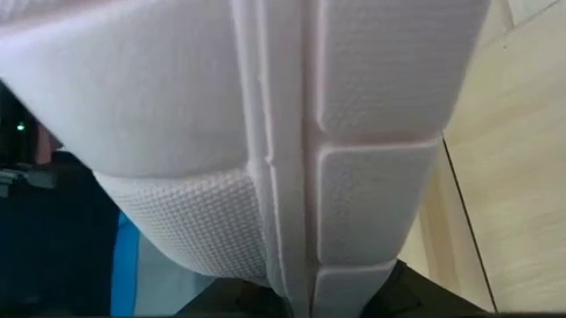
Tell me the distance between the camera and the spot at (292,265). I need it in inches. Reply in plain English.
Close to 2.6 inches.
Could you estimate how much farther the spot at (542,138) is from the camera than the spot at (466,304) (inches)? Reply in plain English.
7.8 inches, approximately.
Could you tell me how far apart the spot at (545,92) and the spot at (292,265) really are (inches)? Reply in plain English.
Somewhere around 10.9 inches.
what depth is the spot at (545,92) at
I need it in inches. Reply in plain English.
It's about 10.4 inches away.
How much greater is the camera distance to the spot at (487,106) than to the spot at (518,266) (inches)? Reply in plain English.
Looks like 1.6 inches.
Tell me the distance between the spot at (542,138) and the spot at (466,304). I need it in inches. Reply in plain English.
Close to 9.8 inches.
